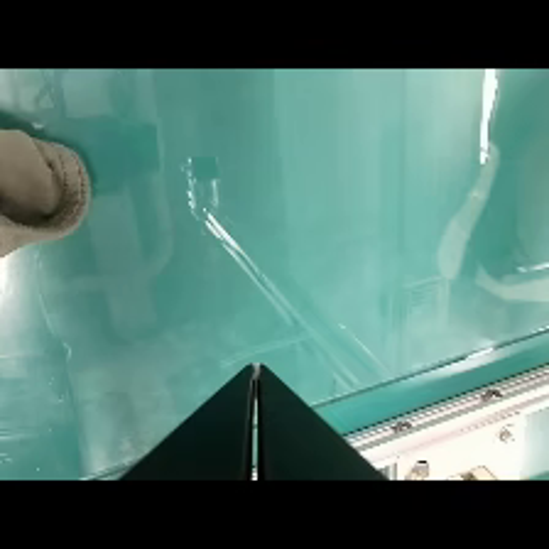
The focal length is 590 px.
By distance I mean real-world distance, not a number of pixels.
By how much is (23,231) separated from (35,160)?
1.26 inches

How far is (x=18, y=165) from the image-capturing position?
25.6cm

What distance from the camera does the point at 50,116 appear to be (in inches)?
10.09

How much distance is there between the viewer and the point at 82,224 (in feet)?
0.919

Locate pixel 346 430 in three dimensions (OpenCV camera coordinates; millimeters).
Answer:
(60, 97, 392)

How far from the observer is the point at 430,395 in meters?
0.404

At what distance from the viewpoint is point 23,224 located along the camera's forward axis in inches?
10.52

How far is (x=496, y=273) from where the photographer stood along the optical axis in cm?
37.9

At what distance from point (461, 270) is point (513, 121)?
9.2 centimetres

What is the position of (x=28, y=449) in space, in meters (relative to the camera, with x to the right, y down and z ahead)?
(-0.123, 0.090, 0.318)

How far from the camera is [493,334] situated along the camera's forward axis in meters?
0.401

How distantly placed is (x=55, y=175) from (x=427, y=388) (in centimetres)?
27.5

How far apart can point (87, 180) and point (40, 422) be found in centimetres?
13.5

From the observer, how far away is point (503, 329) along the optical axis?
0.402 meters

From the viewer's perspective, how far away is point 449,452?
0.431m

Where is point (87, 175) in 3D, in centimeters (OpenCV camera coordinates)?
(-7.8, -5.0, 27.0)
